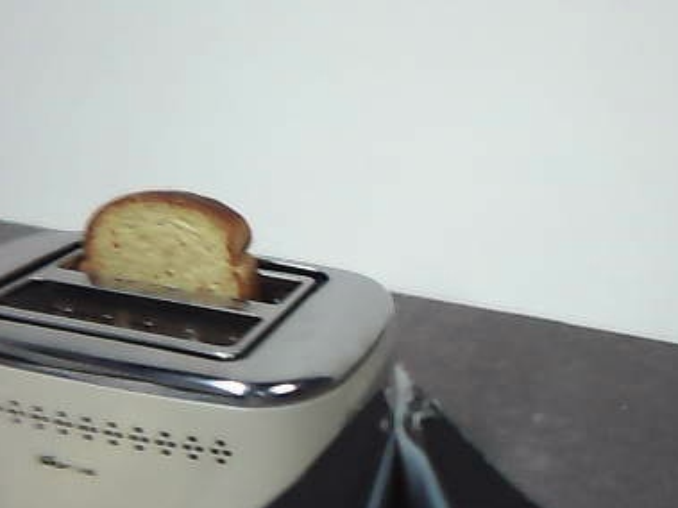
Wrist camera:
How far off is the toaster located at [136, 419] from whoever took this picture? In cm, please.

About 37.7 centimetres

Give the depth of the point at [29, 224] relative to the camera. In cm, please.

About 103.2 centimetres

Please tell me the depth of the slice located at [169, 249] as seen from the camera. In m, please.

About 0.471 metres

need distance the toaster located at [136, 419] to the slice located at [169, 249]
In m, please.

About 0.122 metres

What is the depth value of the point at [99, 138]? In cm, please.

About 95.0 centimetres

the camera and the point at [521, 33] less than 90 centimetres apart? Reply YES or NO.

YES

